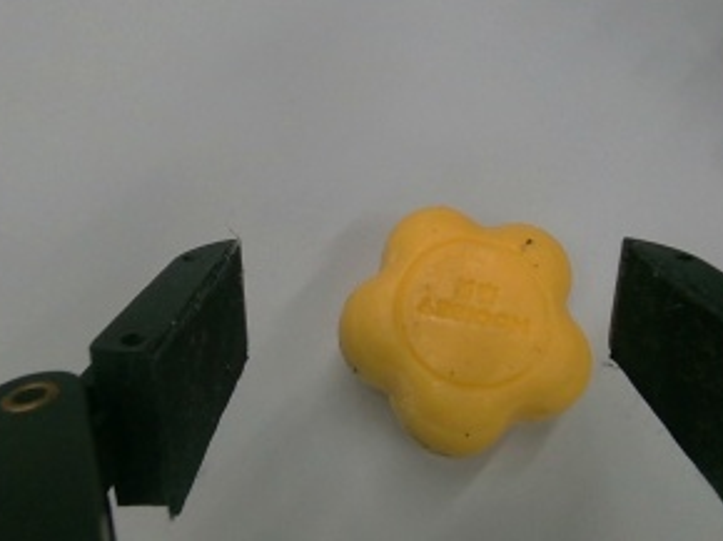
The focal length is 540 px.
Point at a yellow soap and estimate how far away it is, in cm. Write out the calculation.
Pixel: (469, 345)
Opposite edges: (391, 233), (551, 414)
Size in pixels = √((551 - 391)² + (414 - 233)²) = 242 px
Actual size ≈ 6.0 cm
Distance from the camera = focal length × actual size / size in pixels = 540 × 6.0 / 242 = 13.4 cm
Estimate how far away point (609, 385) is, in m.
0.160
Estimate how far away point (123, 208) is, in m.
0.182
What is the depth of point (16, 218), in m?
0.180
